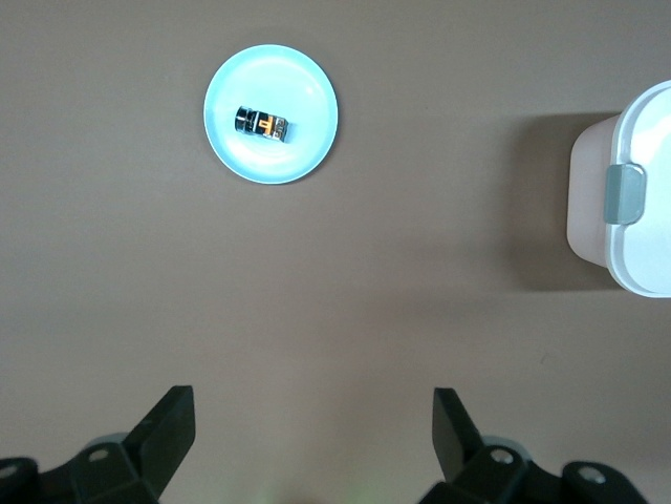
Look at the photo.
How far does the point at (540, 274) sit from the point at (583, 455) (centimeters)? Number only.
31.4
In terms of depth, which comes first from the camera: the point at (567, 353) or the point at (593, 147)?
point at (593, 147)
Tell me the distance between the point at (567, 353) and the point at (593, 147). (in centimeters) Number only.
31.5
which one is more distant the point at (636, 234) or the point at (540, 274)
point at (540, 274)
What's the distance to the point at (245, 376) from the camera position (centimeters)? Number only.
63.6
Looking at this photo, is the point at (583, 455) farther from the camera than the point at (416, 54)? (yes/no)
yes
